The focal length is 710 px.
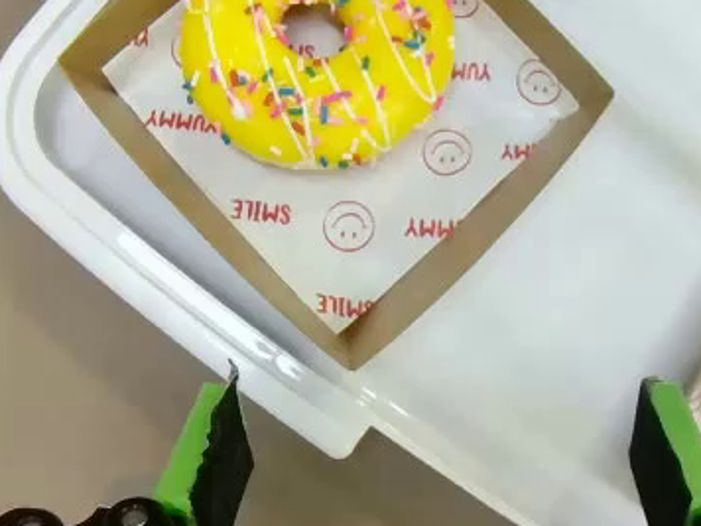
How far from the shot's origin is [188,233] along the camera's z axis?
23.9 centimetres

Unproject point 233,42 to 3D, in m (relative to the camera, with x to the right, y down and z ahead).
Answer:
(-0.038, -0.069, 0.216)

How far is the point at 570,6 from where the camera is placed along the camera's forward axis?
0.256 meters

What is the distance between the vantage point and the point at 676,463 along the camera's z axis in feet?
0.343

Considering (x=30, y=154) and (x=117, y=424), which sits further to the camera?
(x=117, y=424)

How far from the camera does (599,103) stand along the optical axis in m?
0.227

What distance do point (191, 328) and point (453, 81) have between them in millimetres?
123

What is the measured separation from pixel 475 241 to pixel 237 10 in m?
0.109

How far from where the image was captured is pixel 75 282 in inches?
9.81

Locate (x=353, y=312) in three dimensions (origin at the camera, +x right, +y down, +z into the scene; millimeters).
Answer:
(1, 17, 241)

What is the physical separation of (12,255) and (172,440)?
0.091 metres

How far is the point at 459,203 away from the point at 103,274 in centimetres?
12.2

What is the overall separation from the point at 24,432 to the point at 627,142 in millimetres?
253

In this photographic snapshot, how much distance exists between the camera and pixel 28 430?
0.245 meters

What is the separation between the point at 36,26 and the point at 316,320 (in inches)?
5.63

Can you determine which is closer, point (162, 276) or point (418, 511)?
point (162, 276)

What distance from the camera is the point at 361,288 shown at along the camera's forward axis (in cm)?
24.1

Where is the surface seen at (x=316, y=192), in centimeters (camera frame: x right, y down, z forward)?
(-1.2, -2.4, 24.2)

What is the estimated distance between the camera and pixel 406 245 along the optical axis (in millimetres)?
243

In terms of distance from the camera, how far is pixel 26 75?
22.6 centimetres

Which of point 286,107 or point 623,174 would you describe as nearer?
point 286,107
